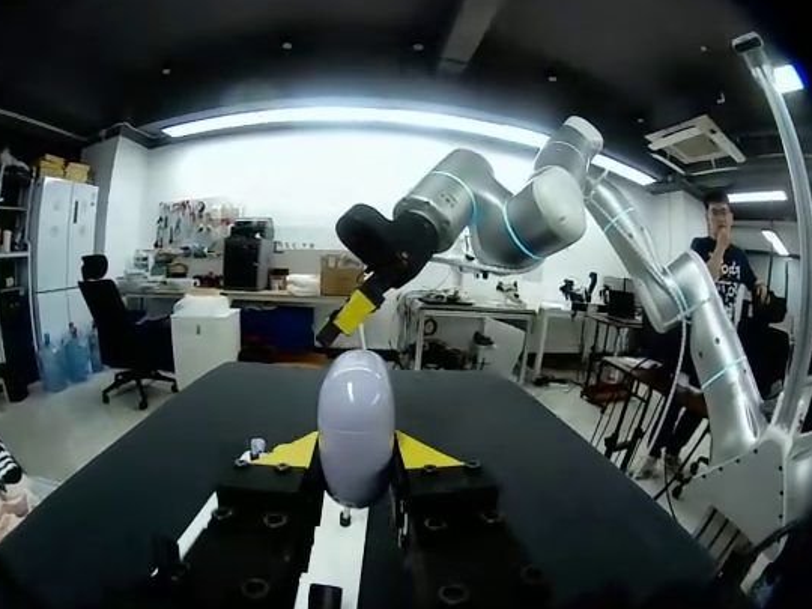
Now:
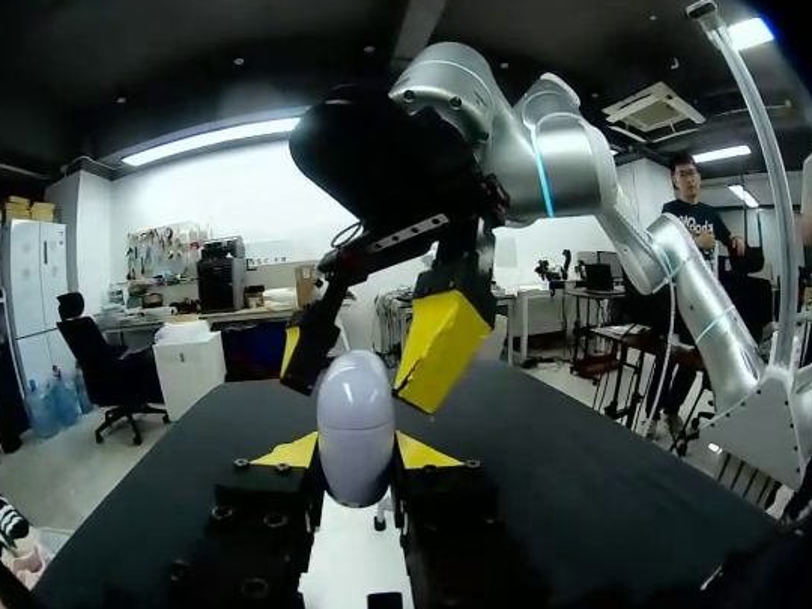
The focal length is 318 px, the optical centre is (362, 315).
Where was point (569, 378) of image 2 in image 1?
[576, 402]
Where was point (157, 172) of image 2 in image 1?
[196, 145]
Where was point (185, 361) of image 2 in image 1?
[201, 334]
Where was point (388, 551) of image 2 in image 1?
[350, 545]
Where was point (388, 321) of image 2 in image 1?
[407, 319]
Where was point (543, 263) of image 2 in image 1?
[569, 283]
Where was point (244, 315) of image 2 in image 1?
[265, 295]
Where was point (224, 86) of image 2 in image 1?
[271, 68]
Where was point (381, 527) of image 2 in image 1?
[346, 523]
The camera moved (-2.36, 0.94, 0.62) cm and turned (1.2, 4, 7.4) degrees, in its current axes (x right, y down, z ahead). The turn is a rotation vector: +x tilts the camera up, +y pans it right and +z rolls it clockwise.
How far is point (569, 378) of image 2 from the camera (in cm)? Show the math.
Same point in image 1: (576, 402)
Lens distortion: too large to triangulate
Depth by eye: about 234.5 cm
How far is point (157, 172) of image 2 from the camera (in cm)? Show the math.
Same point in image 1: (196, 145)
Lens distortion: too large to triangulate
Depth by eye: about 286.7 cm
